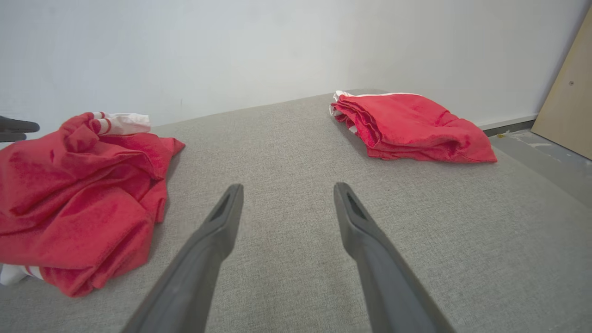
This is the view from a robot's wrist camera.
Of the spot at (453, 182) and the spot at (360, 57), the more remote from the camera is the spot at (360, 57).
Of the spot at (520, 153) and the spot at (161, 98), the more remote from the camera is the spot at (520, 153).
Of the spot at (472, 199) and the spot at (387, 83), the more remote from the camera is the spot at (387, 83).
The actual distance between the spot at (453, 182) and the spot at (520, 153) is close to 81.4 cm.
The real-world distance between the spot at (472, 199) and the spot at (387, 83) is approximately 56.1 cm.
The distance between the lens and the spot at (470, 61) is 67.6 cm.
The spot at (161, 98) and the spot at (360, 57) are 53.7 cm apart.
